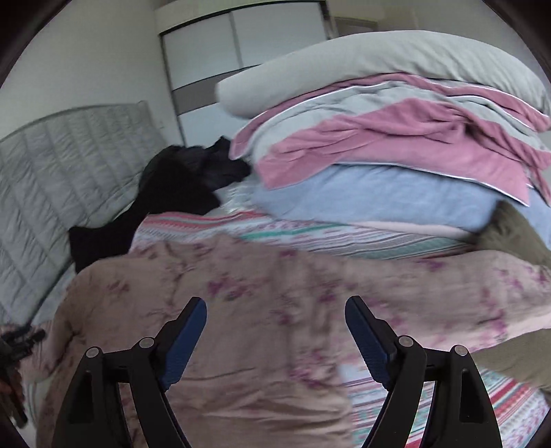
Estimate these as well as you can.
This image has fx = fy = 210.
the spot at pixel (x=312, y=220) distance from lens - 489 mm
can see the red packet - False
